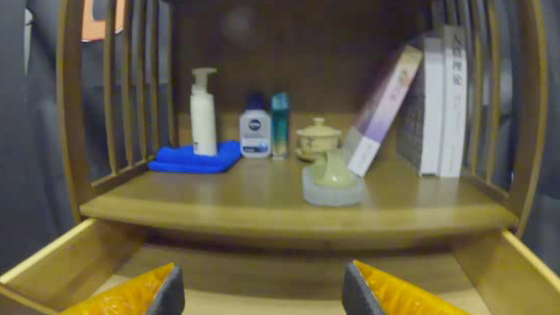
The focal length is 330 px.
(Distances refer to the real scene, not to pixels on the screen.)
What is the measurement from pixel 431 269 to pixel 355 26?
1.674 ft

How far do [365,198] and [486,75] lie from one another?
27.7cm

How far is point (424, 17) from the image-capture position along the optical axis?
1.877 ft

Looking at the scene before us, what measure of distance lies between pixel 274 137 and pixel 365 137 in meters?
0.199

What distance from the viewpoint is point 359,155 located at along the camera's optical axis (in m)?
0.506

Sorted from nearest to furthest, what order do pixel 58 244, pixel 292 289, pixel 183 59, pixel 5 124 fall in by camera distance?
pixel 58 244 < pixel 292 289 < pixel 183 59 < pixel 5 124

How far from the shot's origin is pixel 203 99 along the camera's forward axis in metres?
0.590

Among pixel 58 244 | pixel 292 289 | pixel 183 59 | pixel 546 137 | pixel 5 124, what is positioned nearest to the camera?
pixel 58 244

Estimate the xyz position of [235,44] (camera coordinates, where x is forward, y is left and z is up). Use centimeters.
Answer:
(62.9, 8.7, 25.8)

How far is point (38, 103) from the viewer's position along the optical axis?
3.167ft

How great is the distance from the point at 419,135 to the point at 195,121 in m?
0.391

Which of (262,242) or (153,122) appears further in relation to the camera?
(153,122)

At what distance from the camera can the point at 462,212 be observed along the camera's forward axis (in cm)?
34.8

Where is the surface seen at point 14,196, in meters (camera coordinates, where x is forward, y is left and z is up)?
(0.903, 0.932, -0.169)

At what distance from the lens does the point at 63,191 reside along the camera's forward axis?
105.2 cm

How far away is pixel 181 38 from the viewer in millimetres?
633

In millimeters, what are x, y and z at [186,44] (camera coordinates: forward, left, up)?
(636, 192, 267)

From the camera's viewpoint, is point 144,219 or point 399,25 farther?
point 399,25

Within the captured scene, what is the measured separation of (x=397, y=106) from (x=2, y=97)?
1.191m

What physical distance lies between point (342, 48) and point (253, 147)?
0.924ft

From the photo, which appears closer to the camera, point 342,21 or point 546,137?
point 342,21

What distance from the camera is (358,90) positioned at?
63.1cm

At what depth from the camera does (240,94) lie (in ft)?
2.157
